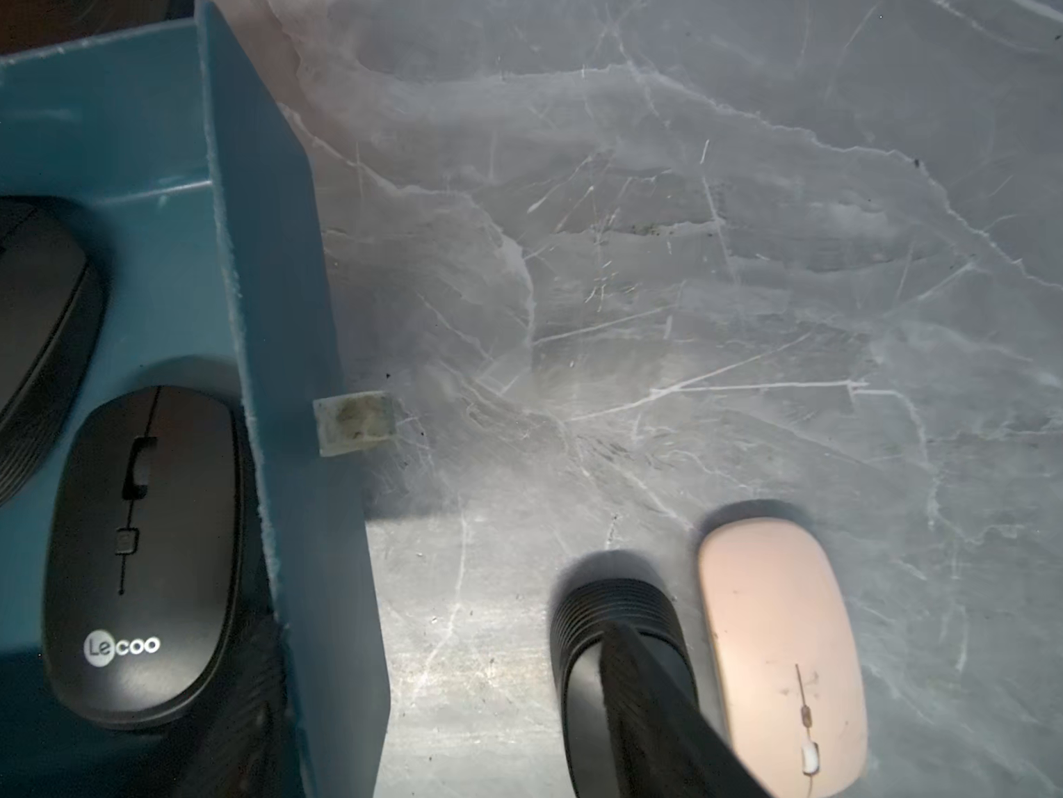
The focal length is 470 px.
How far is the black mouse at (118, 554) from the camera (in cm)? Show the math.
Actual size ≈ 5.2 cm
Opposite edges: (48, 548), (238, 566)
Apparent size = sqrt((238 - 48)^2 + (566 - 548)^2) = 191 px
Distance from the camera = focal length * actual size / apparent size = 470 * 5.2 / 191 = 12.8 cm
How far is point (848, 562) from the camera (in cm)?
21.7
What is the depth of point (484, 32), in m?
0.24
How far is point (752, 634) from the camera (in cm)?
19.8
